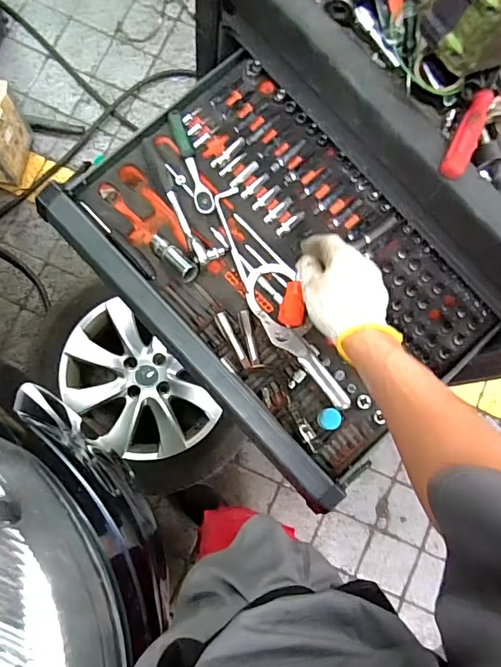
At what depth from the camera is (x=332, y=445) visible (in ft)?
2.115

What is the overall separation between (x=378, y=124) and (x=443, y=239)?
0.161 meters

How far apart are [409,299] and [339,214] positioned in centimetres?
15.8

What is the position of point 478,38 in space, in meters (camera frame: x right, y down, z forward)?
(0.210, -0.270, 0.480)

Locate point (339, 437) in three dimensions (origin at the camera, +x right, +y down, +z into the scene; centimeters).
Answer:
(12.0, 14.2, 64.5)

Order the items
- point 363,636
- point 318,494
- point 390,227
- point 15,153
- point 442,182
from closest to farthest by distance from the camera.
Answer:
point 363,636, point 442,182, point 318,494, point 390,227, point 15,153

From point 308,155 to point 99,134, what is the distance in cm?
105.1

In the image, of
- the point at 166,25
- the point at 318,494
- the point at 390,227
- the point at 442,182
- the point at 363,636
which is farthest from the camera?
the point at 166,25

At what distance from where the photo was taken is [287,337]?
65.3 cm

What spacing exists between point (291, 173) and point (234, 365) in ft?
0.949

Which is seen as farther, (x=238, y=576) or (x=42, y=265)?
(x=42, y=265)

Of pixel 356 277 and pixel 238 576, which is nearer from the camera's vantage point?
pixel 238 576

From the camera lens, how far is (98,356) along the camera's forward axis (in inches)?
48.43

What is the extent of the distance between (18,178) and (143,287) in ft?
3.549

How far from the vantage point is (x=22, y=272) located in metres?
1.433

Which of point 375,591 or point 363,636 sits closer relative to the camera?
point 363,636

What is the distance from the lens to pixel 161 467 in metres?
1.185

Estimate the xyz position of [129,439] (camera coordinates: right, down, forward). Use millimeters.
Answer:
(-310, 272, 1187)

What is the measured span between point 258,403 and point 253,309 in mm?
129

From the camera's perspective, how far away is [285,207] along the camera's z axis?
27.67 inches

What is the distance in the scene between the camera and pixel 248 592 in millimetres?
452

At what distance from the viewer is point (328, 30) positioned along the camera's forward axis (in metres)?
0.558

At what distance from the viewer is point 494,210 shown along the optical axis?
0.540m
